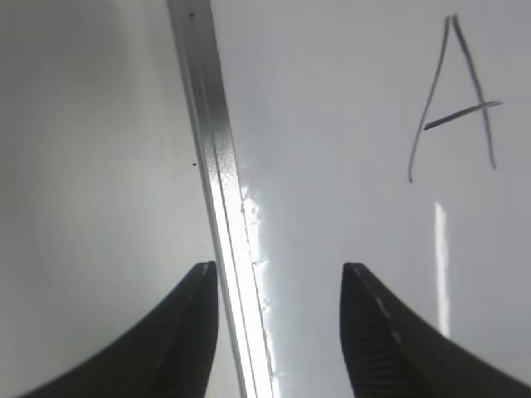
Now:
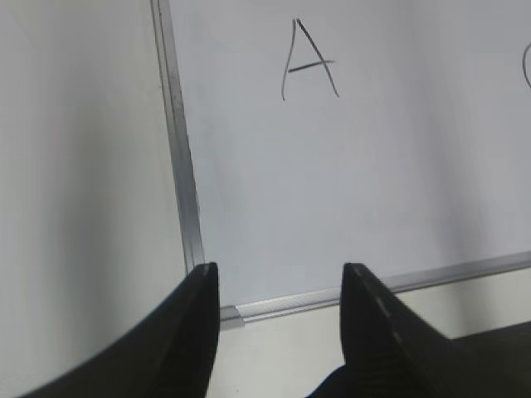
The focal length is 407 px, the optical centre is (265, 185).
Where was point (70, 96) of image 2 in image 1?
[24, 211]
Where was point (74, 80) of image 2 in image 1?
[25, 178]
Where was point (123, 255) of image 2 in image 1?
out of view
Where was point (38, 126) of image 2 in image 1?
out of view
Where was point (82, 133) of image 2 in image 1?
[60, 279]
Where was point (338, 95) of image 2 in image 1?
[494, 165]
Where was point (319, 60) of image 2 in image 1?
[476, 101]
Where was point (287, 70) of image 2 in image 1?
[422, 127]
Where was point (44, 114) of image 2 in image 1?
out of view
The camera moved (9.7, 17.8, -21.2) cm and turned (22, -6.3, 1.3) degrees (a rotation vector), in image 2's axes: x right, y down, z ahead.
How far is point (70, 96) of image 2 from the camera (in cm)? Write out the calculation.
Match in image 1: (24, 211)
Lens distortion: small
Without the rotation = (24, 211) rotated by (-22, 6.3, -1.3) degrees = (62, 379)
Parallax in y = 379 - 96 = 283 px
Pixels from centre = 379 - 185 = 194 px
Depth = (focal length · move down - pixels from centre · move ahead) / parallax = (407 · 17.8 - 194 · (-21.2)) / 283 = (7244.6 - (-4112.8)) / 283 = 11357.4 / 283 = 40.1 cm
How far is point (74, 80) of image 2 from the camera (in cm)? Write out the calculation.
Match in image 1: (25, 178)
Lens distortion: small
Without the rotation = (25, 178) rotated by (-22, 6.3, -1.3) degrees = (70, 342)
Parallax in y = 342 - 80 = 262 px
Pixels from centre = 342 - 185 = 157 px
Depth = (focal length · move down - pixels from centre · move ahead) / parallax = (407 · 17.8 - 157 · (-21.2)) / 262 = (7244.6 - (-3328.4)) / 262 = 10573 / 262 = 40.4 cm
